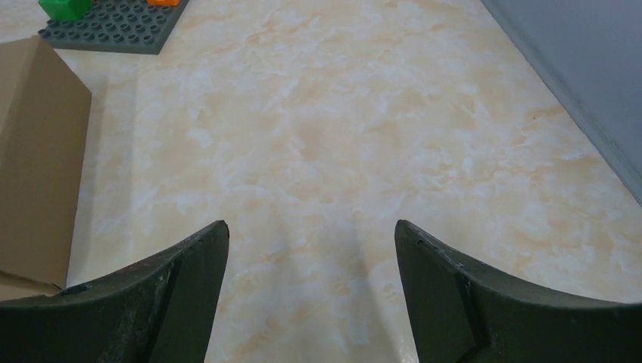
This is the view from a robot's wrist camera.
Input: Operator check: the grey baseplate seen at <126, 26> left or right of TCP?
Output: left
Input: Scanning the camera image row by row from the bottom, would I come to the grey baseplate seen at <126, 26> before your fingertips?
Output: no
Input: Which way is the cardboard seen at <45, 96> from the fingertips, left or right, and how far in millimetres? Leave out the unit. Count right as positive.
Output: -196
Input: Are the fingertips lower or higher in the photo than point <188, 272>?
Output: higher
